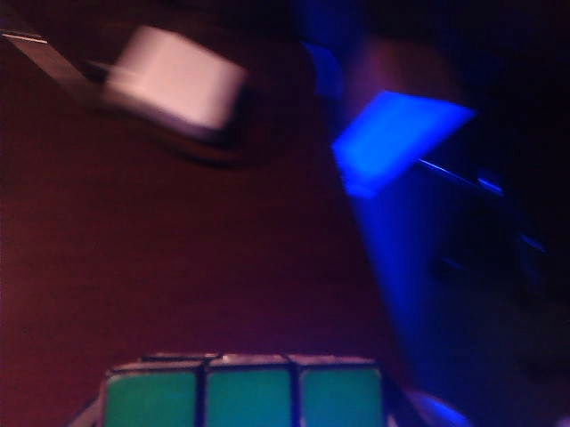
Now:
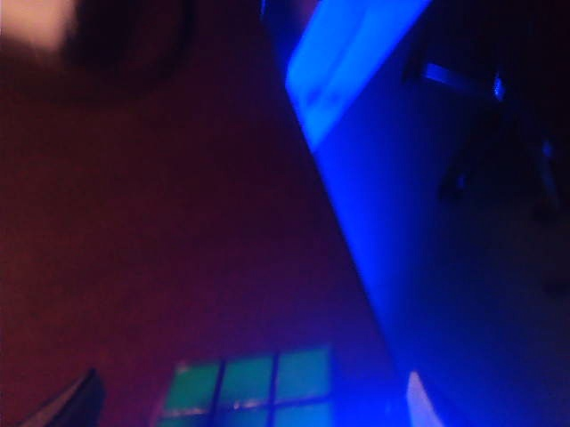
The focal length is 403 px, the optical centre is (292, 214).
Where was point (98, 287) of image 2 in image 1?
[204, 302]
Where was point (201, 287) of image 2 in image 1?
[274, 311]
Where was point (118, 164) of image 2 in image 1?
[221, 213]
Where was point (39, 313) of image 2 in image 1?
[163, 316]
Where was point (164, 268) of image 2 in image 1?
[249, 293]
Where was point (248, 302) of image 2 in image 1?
[307, 328]
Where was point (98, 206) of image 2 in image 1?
[207, 242]
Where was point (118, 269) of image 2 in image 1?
[217, 290]
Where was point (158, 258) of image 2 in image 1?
[245, 285]
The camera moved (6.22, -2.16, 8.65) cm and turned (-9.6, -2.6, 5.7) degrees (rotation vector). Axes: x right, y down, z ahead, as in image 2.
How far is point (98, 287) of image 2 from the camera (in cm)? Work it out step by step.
Match in image 1: (204, 302)
Lens distortion: small
Corrected for the turn = (204, 302) rotated by (9.6, 2.6, -5.7) degrees = (230, 240)
Disparity in x = 230 - 98 = 132 px
Pixels from centre = 230 - 292 = -62 px
Depth = (focal length * move right - pixels from centre * move ahead) / disparity = (403 * 6.22 - (-62) * 8.65) / 132 = (2506.66 - (-536.3)) / 132 = 3042.96 / 132 = 23.1 cm
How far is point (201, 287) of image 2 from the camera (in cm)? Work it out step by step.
Match in image 1: (274, 311)
Lens distortion: small
Corrected for the turn = (274, 311) rotated by (9.6, 2.6, -5.7) degrees = (299, 242)
Disparity in x = 299 - 201 = 98 px
Pixels from centre = 299 - 292 = 7 px
Depth = (focal length * move right - pixels from centre * move ahead) / disparity = (403 * 6.22 - 7 * 8.65) / 98 = (2506.66 - 60.55) / 98 = 2446.11 / 98 = 25.0 cm
